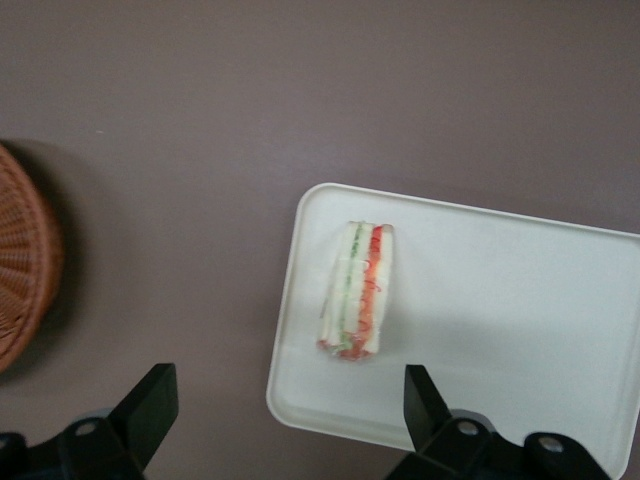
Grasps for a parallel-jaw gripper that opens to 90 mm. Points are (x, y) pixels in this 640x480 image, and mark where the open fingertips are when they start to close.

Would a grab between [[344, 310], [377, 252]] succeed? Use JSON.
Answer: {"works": false, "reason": "too_narrow"}

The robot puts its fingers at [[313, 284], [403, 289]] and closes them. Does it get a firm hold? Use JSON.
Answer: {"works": true}

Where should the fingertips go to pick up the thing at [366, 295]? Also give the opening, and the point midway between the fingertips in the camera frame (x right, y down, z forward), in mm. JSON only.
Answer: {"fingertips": [[322, 277], [396, 293]], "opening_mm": 75, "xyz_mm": [36, 40, 384]}

